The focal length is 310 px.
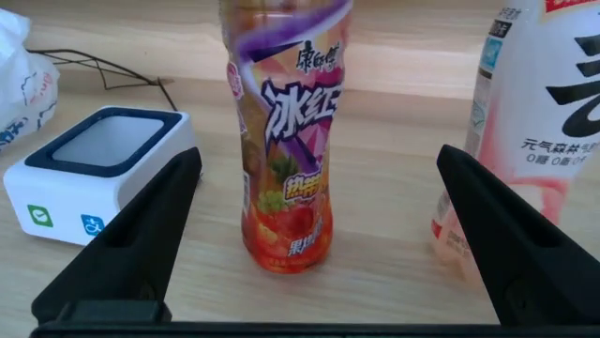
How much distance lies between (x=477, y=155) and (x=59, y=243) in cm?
29.6

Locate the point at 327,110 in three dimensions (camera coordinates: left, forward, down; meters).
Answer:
(-0.014, 0.150, -0.029)

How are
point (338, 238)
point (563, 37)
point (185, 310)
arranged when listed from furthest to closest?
point (338, 238)
point (185, 310)
point (563, 37)

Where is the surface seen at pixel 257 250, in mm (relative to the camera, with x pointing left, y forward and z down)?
(27, 196, 51)

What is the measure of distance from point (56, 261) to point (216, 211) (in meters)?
0.117

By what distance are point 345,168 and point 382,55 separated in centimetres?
25.4

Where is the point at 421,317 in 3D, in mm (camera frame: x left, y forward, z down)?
(-75, 185, 90)

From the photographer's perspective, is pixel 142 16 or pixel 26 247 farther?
pixel 142 16

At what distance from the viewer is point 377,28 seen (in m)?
0.456

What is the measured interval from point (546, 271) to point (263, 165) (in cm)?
12.2

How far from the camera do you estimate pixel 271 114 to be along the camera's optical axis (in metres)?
0.142

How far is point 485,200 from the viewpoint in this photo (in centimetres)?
9.3

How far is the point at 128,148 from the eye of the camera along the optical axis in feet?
0.745

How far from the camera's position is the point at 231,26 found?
12.7cm

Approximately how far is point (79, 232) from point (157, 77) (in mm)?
477

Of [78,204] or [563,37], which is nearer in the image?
[563,37]

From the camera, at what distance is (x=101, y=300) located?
0.061 meters

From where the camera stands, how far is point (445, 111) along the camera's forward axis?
16.84 inches

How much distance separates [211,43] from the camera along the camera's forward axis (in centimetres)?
55.8

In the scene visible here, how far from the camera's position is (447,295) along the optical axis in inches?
7.72

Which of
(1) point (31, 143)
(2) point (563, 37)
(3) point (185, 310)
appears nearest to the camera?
(2) point (563, 37)

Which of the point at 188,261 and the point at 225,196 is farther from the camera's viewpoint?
the point at 225,196

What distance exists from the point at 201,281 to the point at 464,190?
174mm
